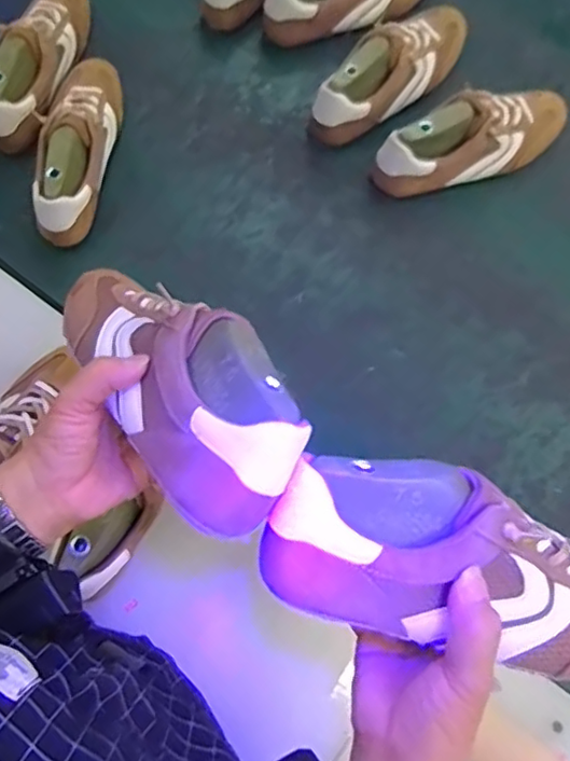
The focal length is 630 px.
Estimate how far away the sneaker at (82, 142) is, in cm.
74.0
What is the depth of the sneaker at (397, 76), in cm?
77.9
